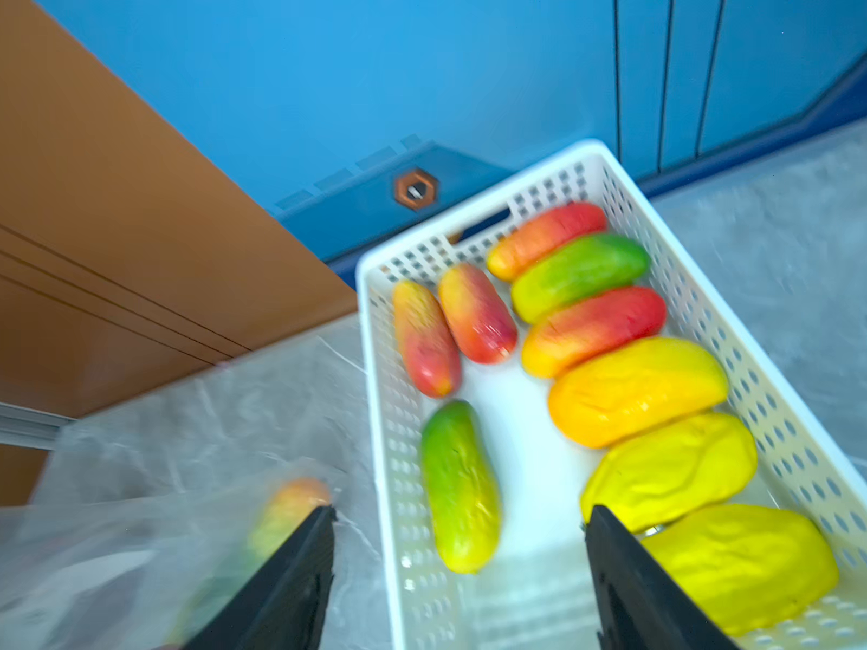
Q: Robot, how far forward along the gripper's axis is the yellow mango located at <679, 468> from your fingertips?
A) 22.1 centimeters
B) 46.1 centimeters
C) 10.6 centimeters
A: C) 10.6 centimeters
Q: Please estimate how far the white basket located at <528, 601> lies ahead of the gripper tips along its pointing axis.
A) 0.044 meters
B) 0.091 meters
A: B) 0.091 meters
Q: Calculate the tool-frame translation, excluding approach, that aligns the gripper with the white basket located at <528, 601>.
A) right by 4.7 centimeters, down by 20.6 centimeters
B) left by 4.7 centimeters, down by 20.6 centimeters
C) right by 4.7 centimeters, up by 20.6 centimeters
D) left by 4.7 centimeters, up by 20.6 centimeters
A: A) right by 4.7 centimeters, down by 20.6 centimeters
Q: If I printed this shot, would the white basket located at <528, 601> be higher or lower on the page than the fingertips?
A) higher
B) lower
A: B) lower
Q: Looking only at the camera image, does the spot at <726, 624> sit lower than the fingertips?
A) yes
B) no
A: A) yes
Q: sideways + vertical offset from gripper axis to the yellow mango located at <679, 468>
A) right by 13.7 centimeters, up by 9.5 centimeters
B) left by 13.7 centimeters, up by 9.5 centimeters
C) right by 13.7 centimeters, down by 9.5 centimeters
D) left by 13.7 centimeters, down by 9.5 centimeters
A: C) right by 13.7 centimeters, down by 9.5 centimeters
